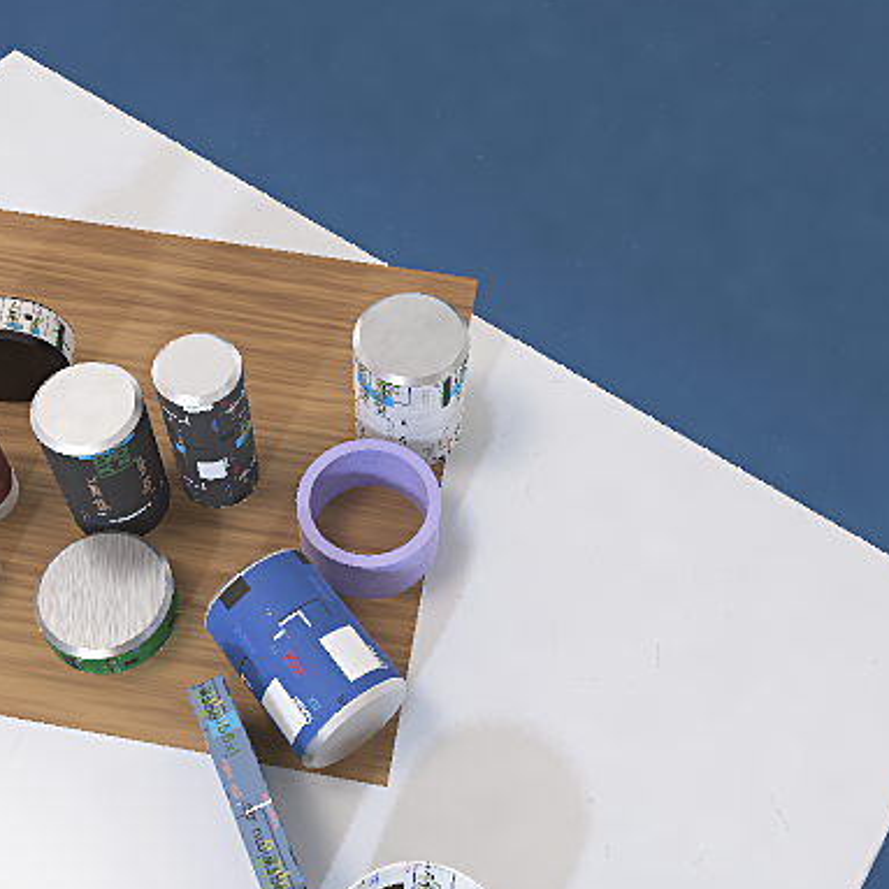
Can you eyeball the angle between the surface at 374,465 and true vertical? approximately 0°
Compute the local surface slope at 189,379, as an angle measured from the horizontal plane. approximately 0°
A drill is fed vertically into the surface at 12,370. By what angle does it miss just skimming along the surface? approximately 0°
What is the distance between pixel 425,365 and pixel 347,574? approximately 5 inches
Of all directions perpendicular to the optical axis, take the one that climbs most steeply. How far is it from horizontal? approximately 31°
